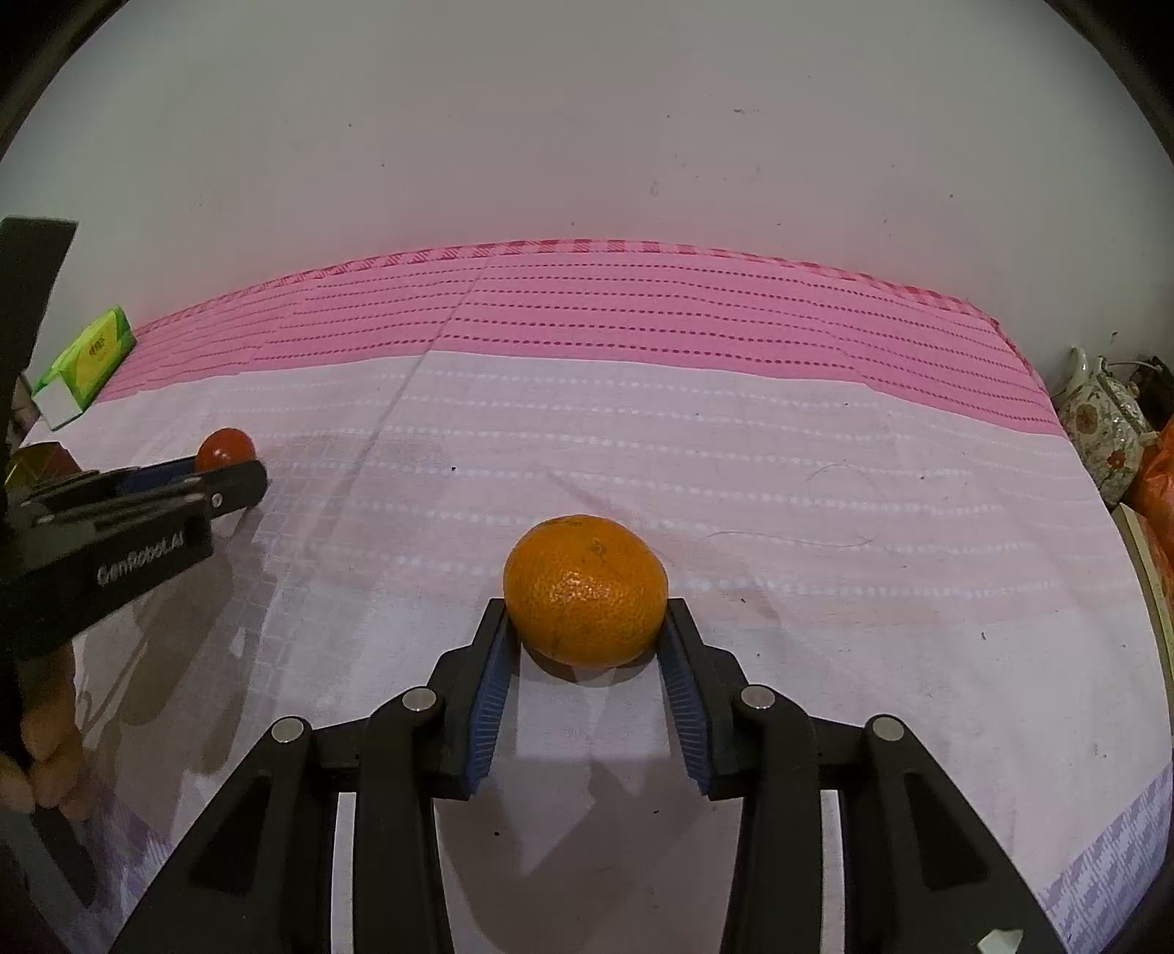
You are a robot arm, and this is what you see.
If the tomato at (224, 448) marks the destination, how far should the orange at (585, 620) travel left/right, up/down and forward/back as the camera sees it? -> 0.153 m to the left, then 0.049 m up, then 0.045 m forward.
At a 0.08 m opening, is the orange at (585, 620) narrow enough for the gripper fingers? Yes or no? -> Yes.
